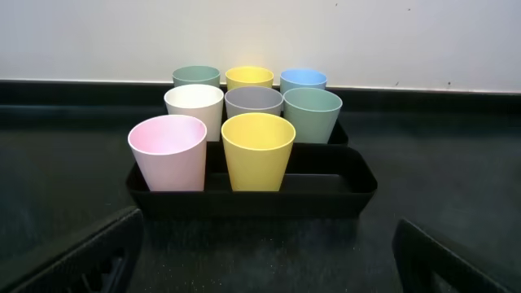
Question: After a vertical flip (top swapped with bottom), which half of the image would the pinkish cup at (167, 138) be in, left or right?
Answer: left

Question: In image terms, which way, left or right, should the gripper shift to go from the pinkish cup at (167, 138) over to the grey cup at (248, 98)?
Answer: right

